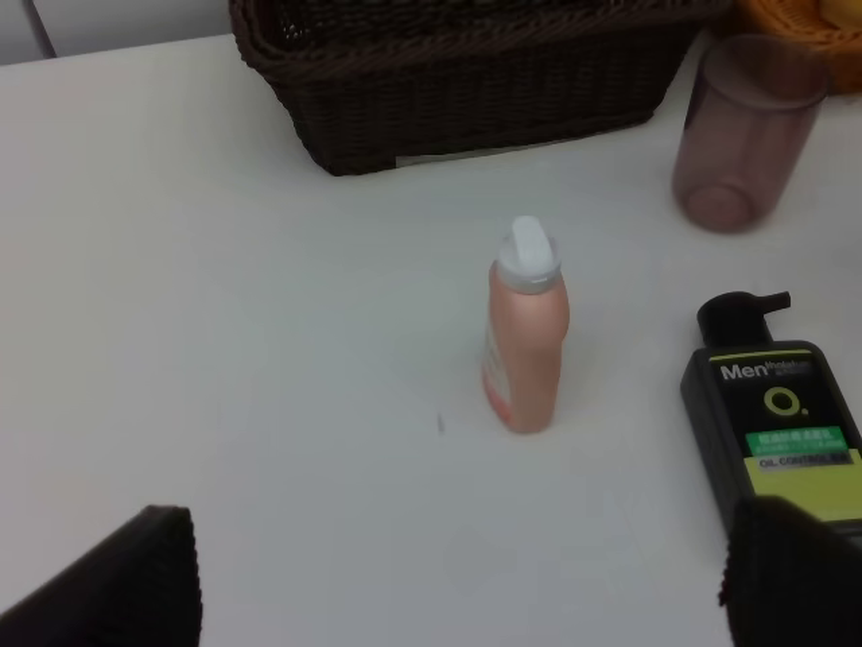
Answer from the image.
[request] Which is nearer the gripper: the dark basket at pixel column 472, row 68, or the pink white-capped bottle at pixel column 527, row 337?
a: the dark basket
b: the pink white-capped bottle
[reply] b
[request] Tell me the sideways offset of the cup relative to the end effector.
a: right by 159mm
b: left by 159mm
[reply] a
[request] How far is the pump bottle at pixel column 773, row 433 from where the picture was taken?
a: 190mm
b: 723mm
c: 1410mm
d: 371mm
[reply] d
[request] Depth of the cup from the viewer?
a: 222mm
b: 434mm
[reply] b
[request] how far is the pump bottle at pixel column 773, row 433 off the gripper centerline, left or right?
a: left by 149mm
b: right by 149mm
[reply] b
